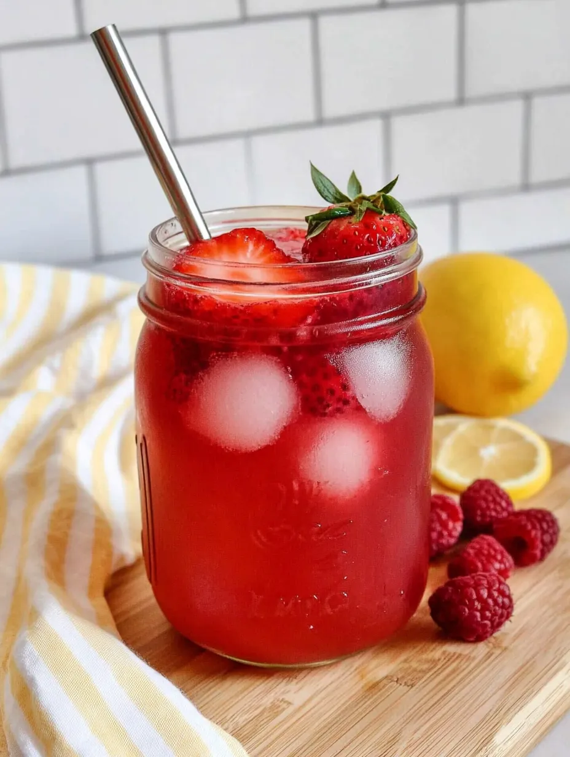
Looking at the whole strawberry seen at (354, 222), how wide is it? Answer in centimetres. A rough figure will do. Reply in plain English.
Edge to edge, the whole strawberry seen at (354, 222) spans 3 centimetres.

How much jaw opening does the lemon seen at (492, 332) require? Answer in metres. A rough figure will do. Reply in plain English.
The estimated width of the lemon seen at (492, 332) is 0.06 metres.

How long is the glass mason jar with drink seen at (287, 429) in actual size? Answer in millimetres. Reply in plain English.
At its longest, the glass mason jar with drink seen at (287, 429) measures roughly 134 millimetres.

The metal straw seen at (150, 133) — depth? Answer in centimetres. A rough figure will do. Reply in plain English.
The depth of the metal straw seen at (150, 133) is 40 centimetres.

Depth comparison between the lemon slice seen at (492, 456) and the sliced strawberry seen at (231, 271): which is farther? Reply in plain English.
Measured from the camera, the farther of the lemon slice seen at (492, 456) and the sliced strawberry seen at (231, 271) is the lemon slice.

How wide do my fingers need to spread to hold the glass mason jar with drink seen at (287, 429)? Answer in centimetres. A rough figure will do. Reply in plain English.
The width across the glass mason jar with drink seen at (287, 429) works out to 8 centimetres.

